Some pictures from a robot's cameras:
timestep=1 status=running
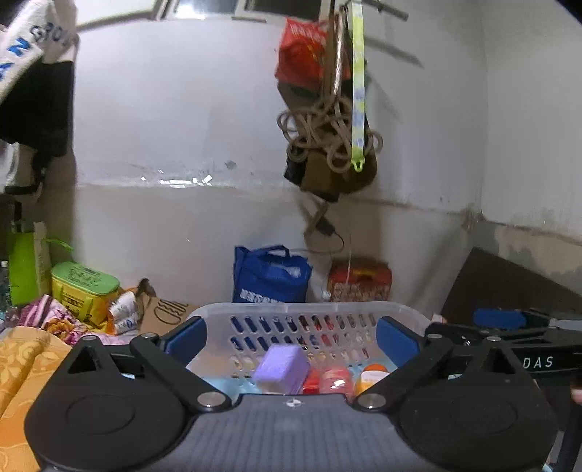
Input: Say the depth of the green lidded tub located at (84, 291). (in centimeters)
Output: 73.0 cm.
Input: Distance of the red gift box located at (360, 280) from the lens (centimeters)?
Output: 105.3 cm.
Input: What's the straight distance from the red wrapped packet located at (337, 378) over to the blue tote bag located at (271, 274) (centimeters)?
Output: 63.3 cm.
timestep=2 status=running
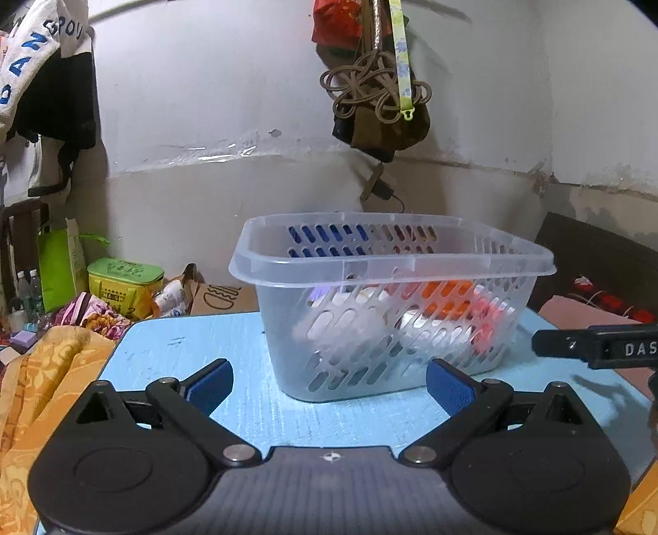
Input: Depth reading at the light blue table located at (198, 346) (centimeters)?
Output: 31.9 cm.
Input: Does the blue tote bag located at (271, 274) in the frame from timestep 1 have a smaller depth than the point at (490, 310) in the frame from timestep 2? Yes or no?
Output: No.
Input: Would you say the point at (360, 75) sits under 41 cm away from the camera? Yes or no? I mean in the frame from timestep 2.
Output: No.
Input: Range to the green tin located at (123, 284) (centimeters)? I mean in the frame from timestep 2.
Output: 82.5 cm.
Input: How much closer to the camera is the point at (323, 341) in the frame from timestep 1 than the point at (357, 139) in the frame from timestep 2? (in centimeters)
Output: 41.5 cm.
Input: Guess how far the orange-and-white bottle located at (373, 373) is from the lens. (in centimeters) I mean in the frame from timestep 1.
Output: 26.1 cm.
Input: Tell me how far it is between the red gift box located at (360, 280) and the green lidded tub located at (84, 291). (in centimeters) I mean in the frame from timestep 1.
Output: 103.9 cm.
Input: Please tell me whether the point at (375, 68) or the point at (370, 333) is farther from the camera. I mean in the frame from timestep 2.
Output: The point at (375, 68).
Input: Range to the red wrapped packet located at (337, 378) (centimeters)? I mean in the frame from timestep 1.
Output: 25.0 cm.
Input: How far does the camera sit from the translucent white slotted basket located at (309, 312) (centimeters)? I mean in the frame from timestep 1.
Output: 32.3 cm.
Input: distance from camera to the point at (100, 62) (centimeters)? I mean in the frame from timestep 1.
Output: 64.0 cm.
